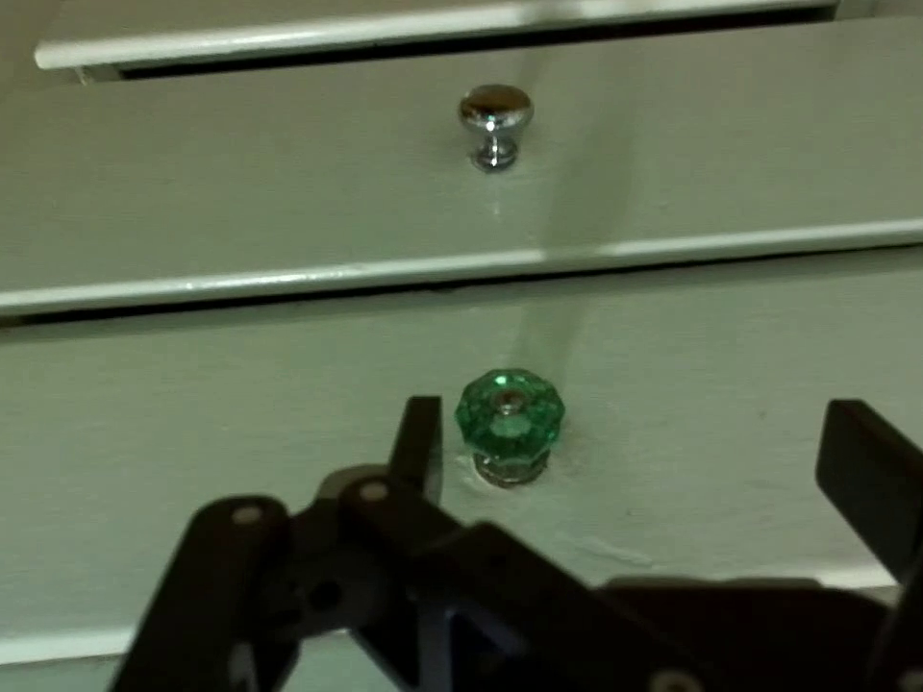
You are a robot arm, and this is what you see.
the chrome knob measured width: 0.025 metres
